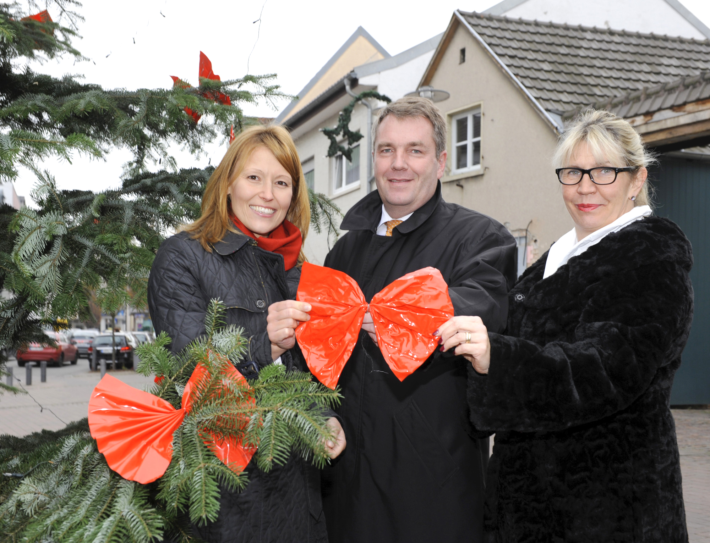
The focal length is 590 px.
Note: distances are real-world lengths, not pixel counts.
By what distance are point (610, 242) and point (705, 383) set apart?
897 centimetres

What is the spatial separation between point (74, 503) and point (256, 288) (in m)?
0.91

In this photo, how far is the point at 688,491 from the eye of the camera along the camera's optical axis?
575cm

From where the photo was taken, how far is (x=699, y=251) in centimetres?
931

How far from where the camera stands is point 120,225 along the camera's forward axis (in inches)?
102

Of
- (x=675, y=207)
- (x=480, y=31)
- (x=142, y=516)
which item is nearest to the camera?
(x=142, y=516)

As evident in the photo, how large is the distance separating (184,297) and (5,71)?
1.94 metres

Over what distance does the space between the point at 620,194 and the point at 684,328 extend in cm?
50

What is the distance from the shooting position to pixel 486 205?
423 inches

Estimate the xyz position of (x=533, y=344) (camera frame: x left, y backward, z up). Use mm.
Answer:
(-526, -1738, -214)

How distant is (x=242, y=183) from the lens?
2.16 metres

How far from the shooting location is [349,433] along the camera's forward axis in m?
2.21

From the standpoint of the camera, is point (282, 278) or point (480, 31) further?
point (480, 31)

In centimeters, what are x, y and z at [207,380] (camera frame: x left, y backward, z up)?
(36, -144, -27)

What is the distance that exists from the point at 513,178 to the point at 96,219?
8.47 metres

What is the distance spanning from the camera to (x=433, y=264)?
7.23ft

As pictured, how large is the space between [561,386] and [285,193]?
3.89ft

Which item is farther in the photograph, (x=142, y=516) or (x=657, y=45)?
(x=657, y=45)

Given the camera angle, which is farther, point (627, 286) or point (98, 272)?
point (98, 272)

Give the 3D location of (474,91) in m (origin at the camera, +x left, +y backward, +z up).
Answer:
(-2.21, -10.96, 3.35)

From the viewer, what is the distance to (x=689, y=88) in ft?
22.0

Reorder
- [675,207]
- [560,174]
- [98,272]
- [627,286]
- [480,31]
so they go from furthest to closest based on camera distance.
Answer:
[480,31] → [675,207] → [98,272] → [560,174] → [627,286]

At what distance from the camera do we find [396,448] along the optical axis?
212 centimetres
